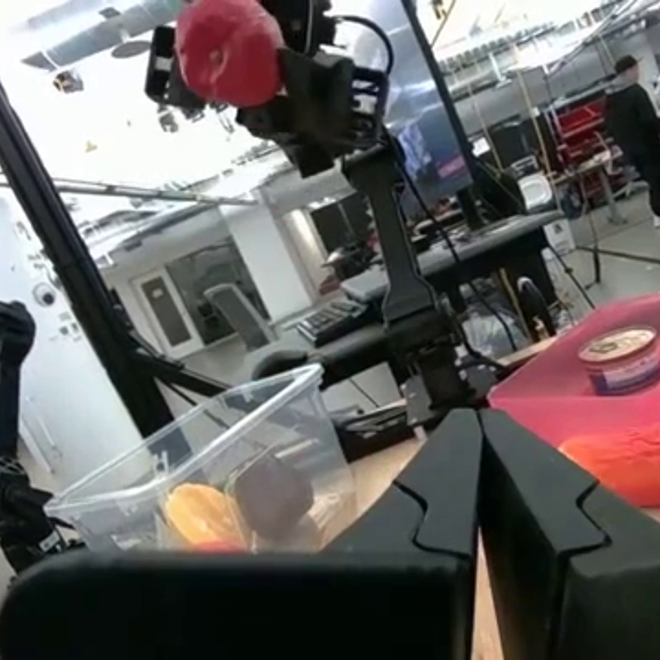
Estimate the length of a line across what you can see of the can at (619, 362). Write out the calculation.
Physical size ≈ 7.8 cm
Endpoints: (587, 375), (657, 349)
Size in pixels = √((657 - 587)² + (375 - 349)²) = 75 px
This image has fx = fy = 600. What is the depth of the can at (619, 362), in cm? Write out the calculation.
Depth = focal length · physical size / size in pixels = 600 · 7.8 / 75 = 62.4 cm
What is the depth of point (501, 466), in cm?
8.4
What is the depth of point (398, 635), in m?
0.035
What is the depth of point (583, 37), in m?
4.685
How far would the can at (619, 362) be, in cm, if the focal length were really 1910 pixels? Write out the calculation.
Depth = focal length · physical size / size in pixels = 1910 · 7.8 / 75 = 198.6 cm
